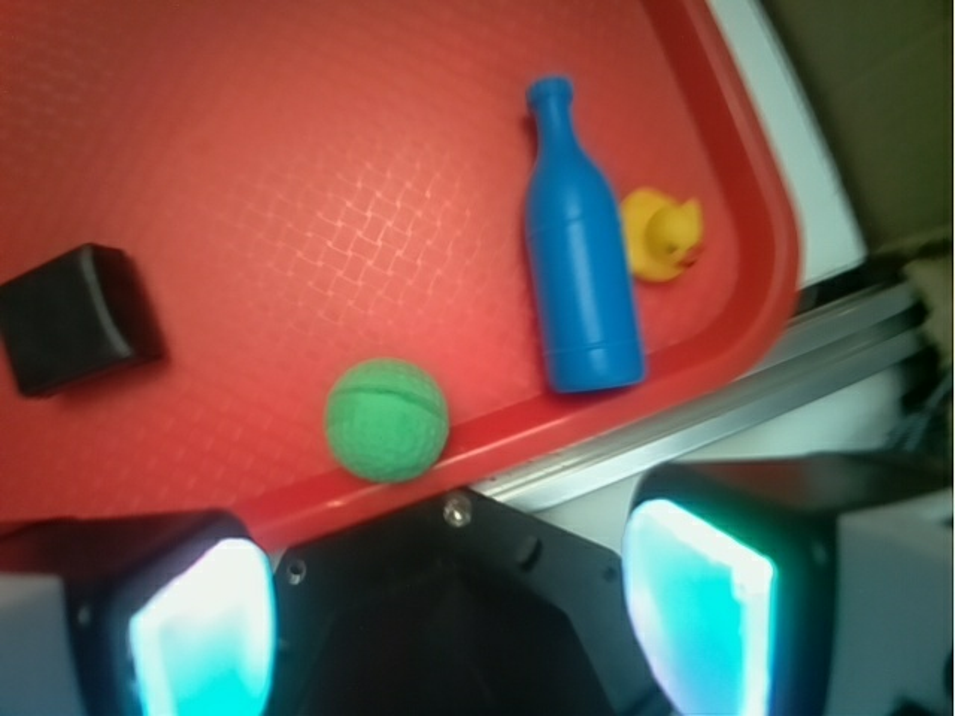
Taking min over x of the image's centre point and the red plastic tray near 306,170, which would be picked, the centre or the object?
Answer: the object
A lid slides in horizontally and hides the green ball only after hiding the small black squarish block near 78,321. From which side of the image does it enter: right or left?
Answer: left
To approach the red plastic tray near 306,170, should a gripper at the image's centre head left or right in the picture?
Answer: left
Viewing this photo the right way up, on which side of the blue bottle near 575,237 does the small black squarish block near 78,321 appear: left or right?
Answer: left
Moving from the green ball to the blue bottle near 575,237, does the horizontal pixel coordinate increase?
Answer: yes
